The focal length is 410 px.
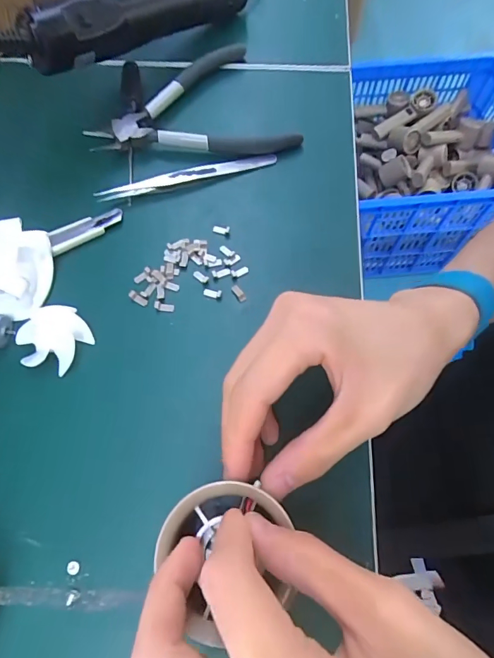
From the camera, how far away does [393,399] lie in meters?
0.187

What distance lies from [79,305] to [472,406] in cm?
32.1

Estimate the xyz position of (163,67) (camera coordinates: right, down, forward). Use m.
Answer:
(-0.069, -0.215, 0.340)

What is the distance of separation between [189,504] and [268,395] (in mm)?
57

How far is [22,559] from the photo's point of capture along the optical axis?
210mm

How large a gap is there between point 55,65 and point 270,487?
28.9cm

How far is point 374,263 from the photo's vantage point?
3.371ft

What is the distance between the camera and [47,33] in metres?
0.253

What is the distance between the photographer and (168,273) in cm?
27.1

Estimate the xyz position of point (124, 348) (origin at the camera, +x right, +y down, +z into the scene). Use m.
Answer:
(-0.076, 0.012, 0.256)

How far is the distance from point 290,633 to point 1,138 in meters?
0.416

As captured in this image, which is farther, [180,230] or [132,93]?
[132,93]

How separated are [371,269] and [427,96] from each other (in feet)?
1.325

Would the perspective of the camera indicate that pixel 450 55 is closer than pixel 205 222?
No

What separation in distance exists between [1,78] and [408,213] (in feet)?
2.397

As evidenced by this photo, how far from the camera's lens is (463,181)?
0.919 meters

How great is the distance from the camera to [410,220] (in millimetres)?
868

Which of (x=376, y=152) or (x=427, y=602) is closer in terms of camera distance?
(x=427, y=602)

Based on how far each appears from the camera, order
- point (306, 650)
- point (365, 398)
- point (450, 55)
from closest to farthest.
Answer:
point (306, 650)
point (365, 398)
point (450, 55)

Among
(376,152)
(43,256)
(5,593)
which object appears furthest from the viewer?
(376,152)

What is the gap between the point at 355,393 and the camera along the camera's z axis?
0.184m

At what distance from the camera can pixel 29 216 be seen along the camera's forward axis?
40.9 centimetres

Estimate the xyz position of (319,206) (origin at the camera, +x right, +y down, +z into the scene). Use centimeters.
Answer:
(5.1, -8.7, 29.1)
